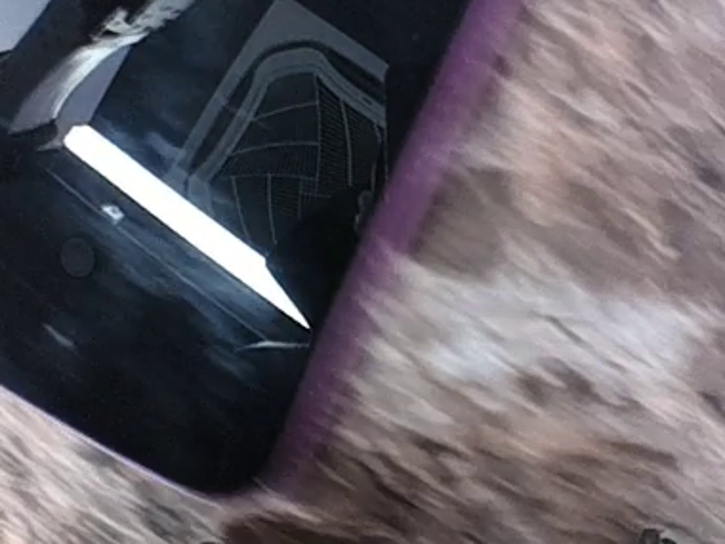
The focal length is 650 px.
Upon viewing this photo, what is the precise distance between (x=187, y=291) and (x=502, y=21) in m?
0.057

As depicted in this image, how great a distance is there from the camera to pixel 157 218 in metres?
0.090

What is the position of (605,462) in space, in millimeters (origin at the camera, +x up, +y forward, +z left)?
(-29, 90, -36)

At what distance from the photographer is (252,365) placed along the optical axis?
0.305 feet

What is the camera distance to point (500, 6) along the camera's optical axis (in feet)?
0.258

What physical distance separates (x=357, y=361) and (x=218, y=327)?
0.81 inches

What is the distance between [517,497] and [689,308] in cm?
3.8

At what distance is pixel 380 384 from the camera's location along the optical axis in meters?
0.091

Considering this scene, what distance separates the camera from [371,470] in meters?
0.094

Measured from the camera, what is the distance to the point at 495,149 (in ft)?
0.271

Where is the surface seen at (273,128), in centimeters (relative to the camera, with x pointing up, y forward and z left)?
(1.9, 8.6, 1.2)

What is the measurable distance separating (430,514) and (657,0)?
8.1 centimetres

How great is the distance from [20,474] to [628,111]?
115mm

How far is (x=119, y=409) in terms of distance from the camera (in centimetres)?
9.8

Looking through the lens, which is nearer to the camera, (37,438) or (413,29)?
(413,29)

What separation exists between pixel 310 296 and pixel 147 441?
1.44 inches

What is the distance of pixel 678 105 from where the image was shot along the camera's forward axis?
0.078 m

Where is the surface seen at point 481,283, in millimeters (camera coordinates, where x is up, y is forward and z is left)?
(-2, 86, -16)

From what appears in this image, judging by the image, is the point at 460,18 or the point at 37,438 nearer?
the point at 460,18

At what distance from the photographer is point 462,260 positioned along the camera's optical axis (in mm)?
86
